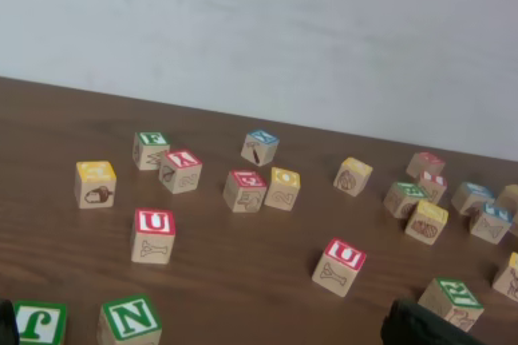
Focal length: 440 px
A person facing toward the camera: which side of the yellow block seen at <284, 177> is the green block seen at <40, 316> on for them, right or left?

Right.

Suppose the cube seen at <341, 261> is rotated so it points at the green block seen at <40, 316>. Does it then point left or right in the camera's view?

Left.

